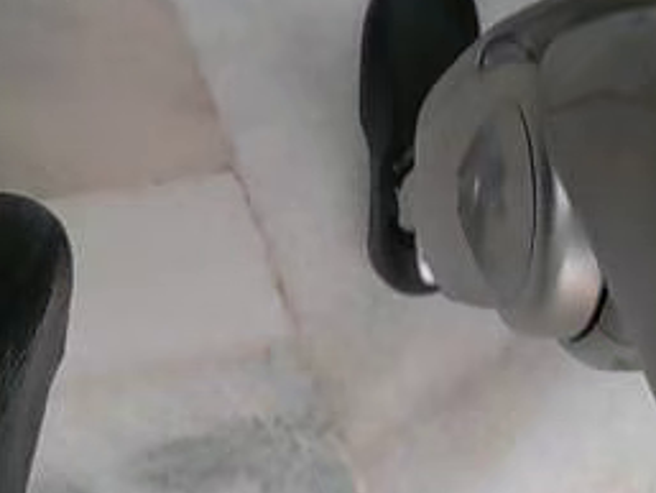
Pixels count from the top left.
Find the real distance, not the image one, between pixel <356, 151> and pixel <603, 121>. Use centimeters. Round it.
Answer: 40 centimetres
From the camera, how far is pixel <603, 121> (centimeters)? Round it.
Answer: 21 centimetres
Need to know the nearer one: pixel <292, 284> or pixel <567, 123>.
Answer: pixel <567, 123>
